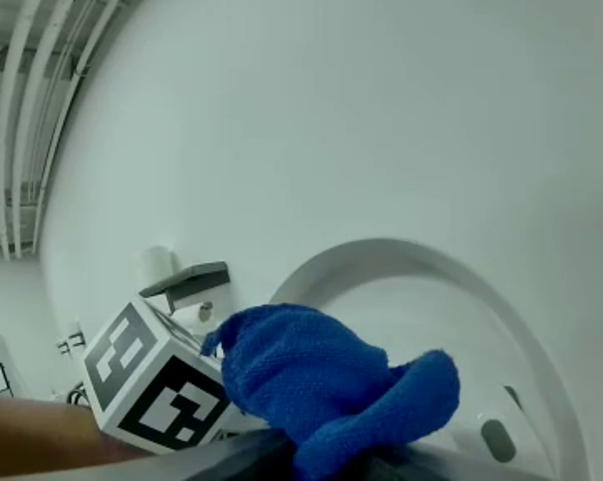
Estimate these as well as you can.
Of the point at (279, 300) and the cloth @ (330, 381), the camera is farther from the point at (279, 300).
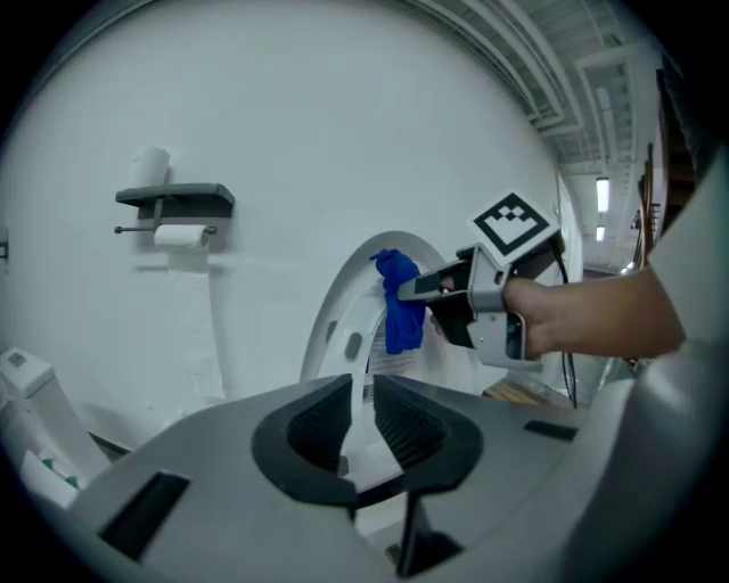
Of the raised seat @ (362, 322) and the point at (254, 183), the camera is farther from the point at (254, 183).
